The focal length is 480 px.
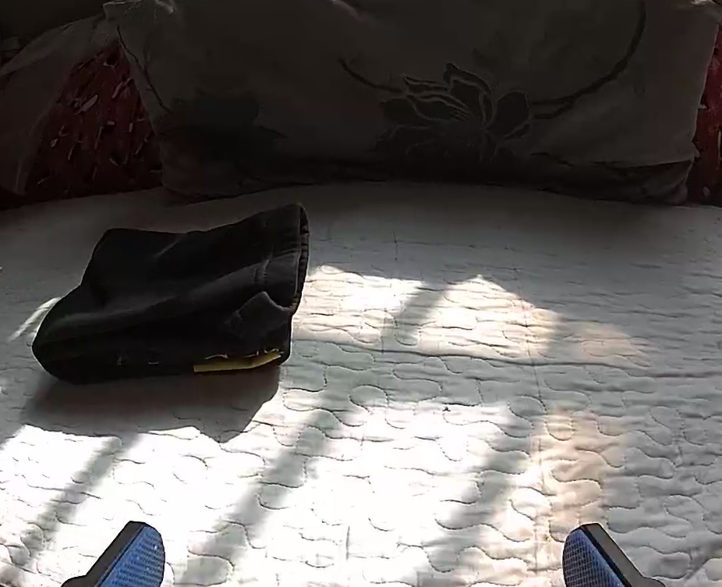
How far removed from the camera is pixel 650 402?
256 mm

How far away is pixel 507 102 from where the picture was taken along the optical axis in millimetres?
430

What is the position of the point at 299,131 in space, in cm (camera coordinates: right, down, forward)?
(-6.4, -17.4, 48.8)

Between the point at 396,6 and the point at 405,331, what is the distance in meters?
0.31

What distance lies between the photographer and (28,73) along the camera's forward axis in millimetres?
588

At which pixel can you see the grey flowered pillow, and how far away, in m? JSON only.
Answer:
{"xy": [418, 83], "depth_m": 0.431}

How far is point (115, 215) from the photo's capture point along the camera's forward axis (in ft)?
1.76

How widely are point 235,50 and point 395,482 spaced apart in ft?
1.39

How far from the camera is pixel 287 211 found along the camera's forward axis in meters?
0.32

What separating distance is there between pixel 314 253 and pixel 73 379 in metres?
0.21

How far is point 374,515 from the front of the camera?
0.715ft

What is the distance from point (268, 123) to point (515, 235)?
276 mm

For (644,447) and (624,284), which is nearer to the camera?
(644,447)

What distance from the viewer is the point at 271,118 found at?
1.573 ft

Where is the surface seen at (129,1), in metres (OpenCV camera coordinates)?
(-0.245, -0.333, 0.410)

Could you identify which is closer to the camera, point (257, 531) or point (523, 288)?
point (257, 531)

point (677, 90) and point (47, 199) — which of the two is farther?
point (47, 199)

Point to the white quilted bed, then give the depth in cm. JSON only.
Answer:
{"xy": [504, 442], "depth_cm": 24.6}

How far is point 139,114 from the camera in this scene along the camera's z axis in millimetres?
580
